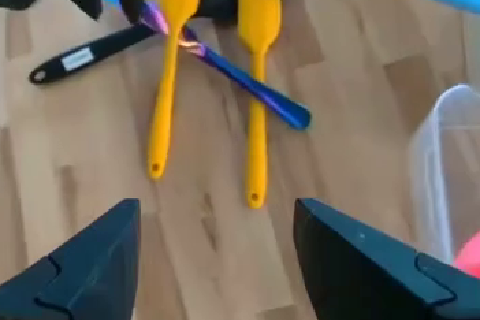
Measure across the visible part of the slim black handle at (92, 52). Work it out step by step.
Physical span ≈ 13.0 cm
Edge pixels: (30, 80), (148, 27)
Span in the image = sqrt((148 - 30)^2 + (80 - 27)^2) = 129 px
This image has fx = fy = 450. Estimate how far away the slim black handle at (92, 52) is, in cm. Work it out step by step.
Depth = focal length * physical span / span in the image = 450 * 13.0 / 129 = 45.3 cm
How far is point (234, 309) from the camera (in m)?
0.37
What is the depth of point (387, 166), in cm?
37.1
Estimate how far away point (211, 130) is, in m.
0.40
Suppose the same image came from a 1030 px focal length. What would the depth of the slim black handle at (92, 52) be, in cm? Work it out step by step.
Depth = focal length * physical span / span in the image = 1030 * 13.0 / 129 = 103.8 cm
